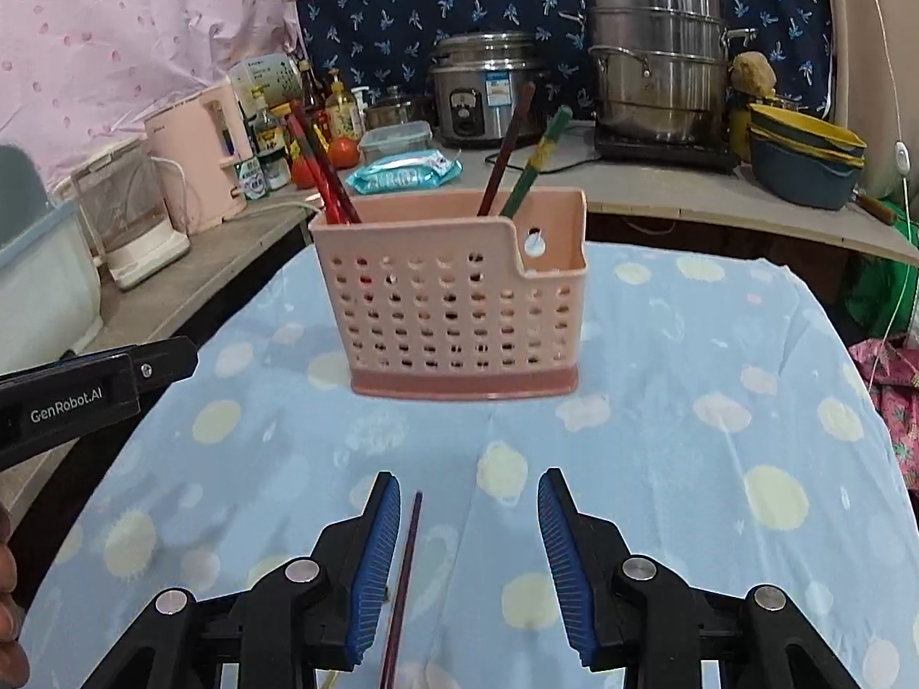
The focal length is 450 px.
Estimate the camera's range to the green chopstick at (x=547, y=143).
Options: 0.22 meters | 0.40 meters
0.22 meters
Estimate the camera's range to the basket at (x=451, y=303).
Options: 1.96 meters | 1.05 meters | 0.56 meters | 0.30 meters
0.30 meters
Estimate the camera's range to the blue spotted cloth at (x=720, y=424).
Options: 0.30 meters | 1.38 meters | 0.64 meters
0.30 meters
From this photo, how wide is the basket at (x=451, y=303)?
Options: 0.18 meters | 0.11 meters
0.18 meters
